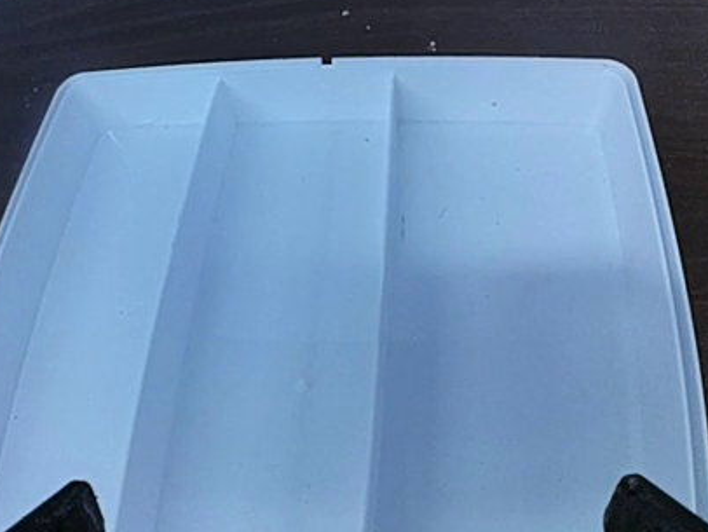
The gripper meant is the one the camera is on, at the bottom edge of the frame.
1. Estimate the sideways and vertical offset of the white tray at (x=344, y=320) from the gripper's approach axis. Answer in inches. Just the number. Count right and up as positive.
(-0.1, -1.8)
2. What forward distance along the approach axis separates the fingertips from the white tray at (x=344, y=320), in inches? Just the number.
5.1
